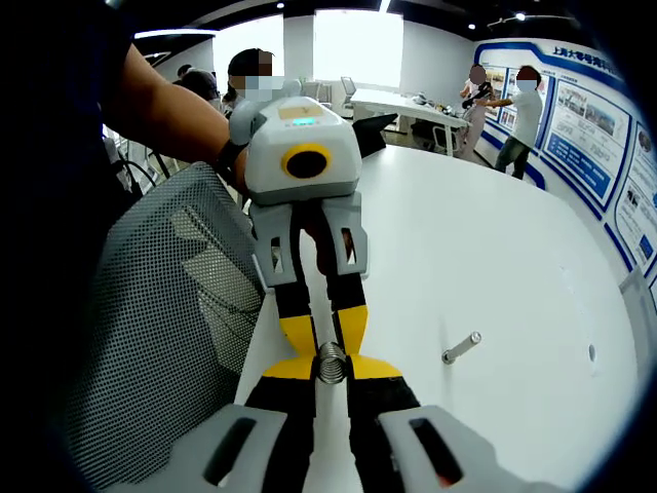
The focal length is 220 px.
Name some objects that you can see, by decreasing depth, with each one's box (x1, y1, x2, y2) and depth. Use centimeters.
gray mesh chair: [317, 83, 333, 109], 327.1 cm
gray mesh chair: [301, 81, 320, 100], 285.2 cm
gray mesh chair: [341, 76, 356, 109], 255.5 cm
white table: [350, 89, 469, 156], 158.5 cm
silver metal bolt: [441, 332, 482, 365], 18.5 cm

